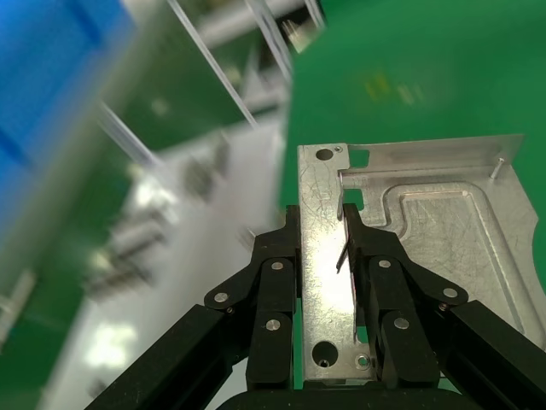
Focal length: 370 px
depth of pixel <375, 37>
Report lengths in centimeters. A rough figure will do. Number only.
53
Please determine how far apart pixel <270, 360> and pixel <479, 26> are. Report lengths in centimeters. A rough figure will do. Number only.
53
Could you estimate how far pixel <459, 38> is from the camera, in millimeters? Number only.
461
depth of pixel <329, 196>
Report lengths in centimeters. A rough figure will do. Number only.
16
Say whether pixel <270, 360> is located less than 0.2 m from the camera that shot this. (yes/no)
yes
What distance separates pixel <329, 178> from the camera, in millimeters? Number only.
163
